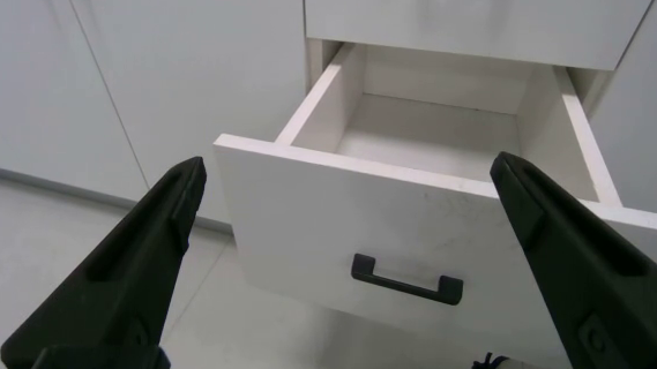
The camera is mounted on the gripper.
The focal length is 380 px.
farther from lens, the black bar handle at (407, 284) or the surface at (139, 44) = surface at (139, 44)
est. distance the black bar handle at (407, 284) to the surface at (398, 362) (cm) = 43
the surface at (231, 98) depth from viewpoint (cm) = 60
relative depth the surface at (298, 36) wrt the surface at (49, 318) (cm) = 44
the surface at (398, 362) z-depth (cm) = 70
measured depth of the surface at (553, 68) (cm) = 53
